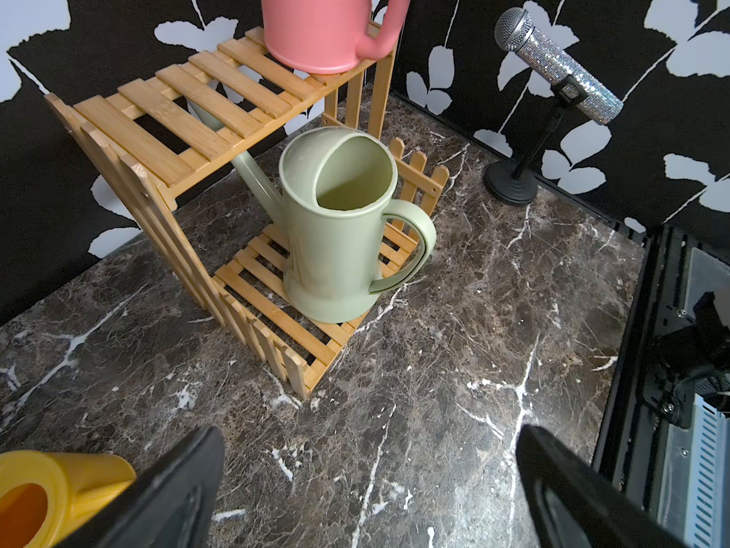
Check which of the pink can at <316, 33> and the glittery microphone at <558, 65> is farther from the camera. The glittery microphone
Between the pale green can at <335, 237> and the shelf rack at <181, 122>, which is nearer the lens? The shelf rack
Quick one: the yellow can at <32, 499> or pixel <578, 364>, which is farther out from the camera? Pixel <578, 364>
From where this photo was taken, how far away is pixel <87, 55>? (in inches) Roughly 12.9 inches
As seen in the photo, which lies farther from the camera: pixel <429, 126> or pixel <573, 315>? Pixel <429, 126>
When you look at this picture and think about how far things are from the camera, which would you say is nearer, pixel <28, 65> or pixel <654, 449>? Pixel <28, 65>
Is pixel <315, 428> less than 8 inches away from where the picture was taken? Nope
